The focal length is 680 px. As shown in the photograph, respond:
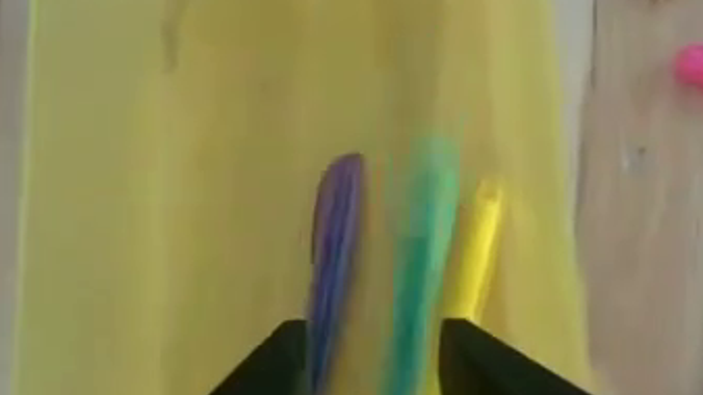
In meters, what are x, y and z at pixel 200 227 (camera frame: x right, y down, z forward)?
(-0.049, 0.010, 0.219)

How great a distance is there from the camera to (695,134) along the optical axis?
20.1 centimetres

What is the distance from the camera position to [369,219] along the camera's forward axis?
20.9 centimetres

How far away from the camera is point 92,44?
0.792ft

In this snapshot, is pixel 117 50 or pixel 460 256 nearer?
pixel 460 256

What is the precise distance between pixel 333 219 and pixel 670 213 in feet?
0.320

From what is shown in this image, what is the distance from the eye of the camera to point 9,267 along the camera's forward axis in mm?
228

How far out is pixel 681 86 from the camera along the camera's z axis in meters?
0.205

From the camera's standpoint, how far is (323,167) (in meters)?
0.216

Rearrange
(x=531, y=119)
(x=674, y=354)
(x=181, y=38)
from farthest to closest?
(x=181, y=38) → (x=531, y=119) → (x=674, y=354)

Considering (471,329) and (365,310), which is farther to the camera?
(365,310)

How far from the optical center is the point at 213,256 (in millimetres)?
216

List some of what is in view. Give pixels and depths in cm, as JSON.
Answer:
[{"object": "yellow bin", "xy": [121, 119], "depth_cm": 23.3}, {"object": "blurred green marker", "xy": [421, 277], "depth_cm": 20.2}, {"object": "table", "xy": [660, 59], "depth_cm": 20.8}, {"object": "purple marker", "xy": [337, 235], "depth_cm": 20.6}]

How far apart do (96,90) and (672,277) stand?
0.641 ft

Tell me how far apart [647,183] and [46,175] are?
0.196m

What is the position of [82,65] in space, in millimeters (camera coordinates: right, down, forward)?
(-96, -47, 240)

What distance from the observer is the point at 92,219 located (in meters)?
0.227

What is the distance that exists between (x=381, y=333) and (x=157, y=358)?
0.239 ft
